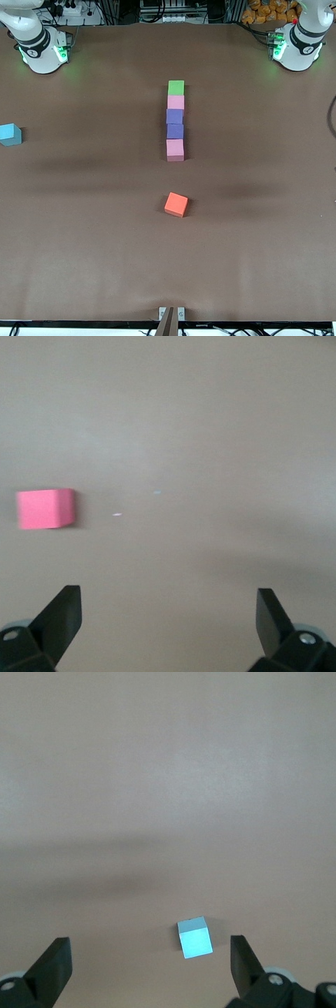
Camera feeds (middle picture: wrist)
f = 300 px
Query: how much further does the gripper need to advance to be level with the red cube @ [46, 508]
In cm, please.
Result: 29.5 cm
Query: sideways offset the red cube @ [46, 508] vs gripper
In cm, please.
Result: left by 20.8 cm
Query: Up-down offset from the TCP line to the red cube @ [46, 508], per the wrist camera? In cm, please.
Result: up by 0.8 cm
